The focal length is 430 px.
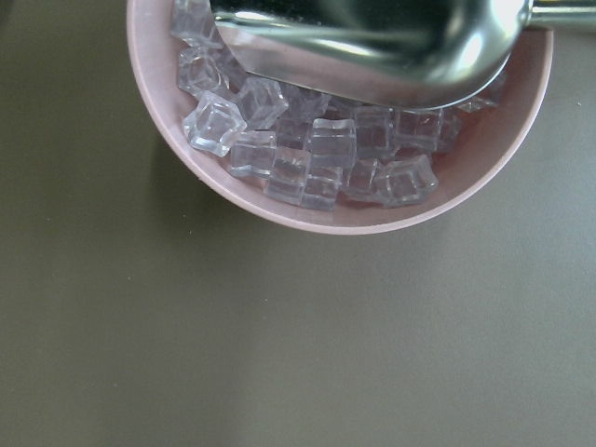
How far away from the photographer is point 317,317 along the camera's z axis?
288 millimetres

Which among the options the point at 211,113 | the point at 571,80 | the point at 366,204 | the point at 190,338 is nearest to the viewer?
the point at 211,113

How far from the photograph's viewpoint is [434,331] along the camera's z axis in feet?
0.957

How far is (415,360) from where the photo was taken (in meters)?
0.290

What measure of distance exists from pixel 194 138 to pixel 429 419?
0.235m

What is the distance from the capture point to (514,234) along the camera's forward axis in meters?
0.299

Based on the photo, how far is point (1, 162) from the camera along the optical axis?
0.927ft

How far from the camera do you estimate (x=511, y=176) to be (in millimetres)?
301

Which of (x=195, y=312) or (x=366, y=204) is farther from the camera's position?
(x=195, y=312)

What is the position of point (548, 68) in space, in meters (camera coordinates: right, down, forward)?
(0.118, -0.073, 0.204)

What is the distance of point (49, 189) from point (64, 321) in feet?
0.286

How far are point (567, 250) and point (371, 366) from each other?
0.159 m

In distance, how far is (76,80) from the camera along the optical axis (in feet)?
0.946

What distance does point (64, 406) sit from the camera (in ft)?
0.906

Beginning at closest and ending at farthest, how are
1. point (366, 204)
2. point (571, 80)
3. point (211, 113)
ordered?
point (211, 113) < point (366, 204) < point (571, 80)

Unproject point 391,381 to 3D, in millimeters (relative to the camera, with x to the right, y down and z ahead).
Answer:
(62, 107, 288)

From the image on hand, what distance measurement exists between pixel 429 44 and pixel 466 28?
1.6cm

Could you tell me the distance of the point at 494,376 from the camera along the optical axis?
0.292m

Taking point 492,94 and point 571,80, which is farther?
point 571,80

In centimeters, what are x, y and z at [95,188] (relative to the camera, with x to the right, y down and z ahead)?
(-13.5, -2.2, 28.5)

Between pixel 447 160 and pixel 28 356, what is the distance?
0.288 meters

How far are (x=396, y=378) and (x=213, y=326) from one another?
0.127 metres

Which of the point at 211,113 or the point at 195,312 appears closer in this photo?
the point at 211,113
